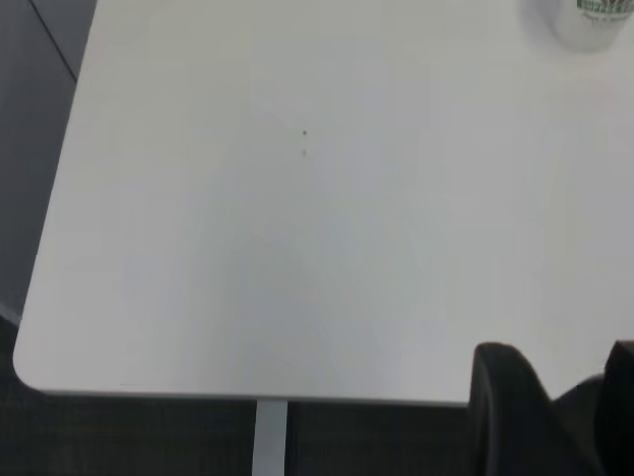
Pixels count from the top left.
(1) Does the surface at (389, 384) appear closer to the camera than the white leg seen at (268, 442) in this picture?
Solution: Yes
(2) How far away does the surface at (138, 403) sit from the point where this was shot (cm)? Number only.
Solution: 131.0
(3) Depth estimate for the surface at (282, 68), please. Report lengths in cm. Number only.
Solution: 59.6
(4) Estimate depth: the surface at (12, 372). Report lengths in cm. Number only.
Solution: 135.0
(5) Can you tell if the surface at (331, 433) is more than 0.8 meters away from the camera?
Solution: Yes
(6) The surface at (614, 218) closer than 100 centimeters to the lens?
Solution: Yes
